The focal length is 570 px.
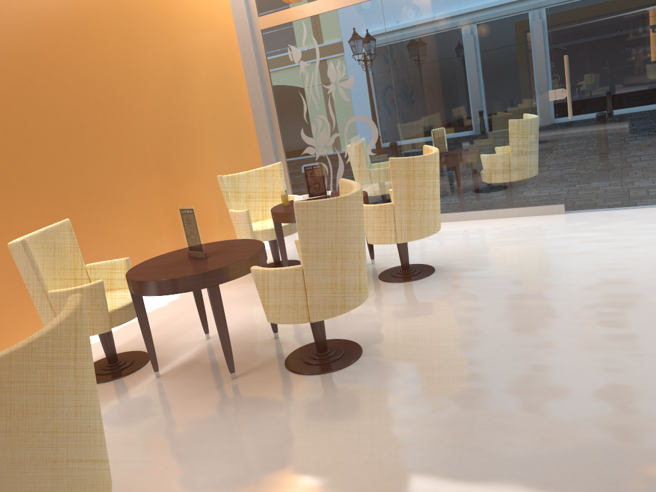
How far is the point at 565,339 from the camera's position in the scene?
3.11 meters

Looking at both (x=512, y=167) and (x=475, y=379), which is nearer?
(x=475, y=379)

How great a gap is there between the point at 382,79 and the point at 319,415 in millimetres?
4457

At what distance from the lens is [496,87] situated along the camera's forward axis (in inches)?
228

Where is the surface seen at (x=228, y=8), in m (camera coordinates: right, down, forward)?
(-1.18, -2.81, 6.72)

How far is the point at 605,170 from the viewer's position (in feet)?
18.3

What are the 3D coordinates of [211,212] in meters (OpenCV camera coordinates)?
(-1.29, -0.37, 6.26)

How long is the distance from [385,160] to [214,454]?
179 inches

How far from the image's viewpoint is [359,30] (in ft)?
20.5

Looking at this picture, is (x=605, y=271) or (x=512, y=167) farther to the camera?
(x=512, y=167)

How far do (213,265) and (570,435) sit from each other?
2.03 m

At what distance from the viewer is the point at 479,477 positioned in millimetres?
2137

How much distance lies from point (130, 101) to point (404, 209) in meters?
2.83

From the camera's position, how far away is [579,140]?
220 inches

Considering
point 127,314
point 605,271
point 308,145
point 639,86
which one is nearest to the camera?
point 127,314

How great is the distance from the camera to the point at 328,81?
6.58 m

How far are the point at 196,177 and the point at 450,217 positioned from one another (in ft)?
9.27

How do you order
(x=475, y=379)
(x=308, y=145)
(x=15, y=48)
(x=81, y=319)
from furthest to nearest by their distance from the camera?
(x=308, y=145), (x=15, y=48), (x=475, y=379), (x=81, y=319)

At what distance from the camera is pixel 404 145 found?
6391 mm

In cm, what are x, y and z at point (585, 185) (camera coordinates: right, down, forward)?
(257, -61, 569)

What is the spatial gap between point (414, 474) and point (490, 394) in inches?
26.4

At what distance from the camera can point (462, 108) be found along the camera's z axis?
600 centimetres

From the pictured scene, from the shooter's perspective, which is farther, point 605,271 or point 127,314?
point 605,271
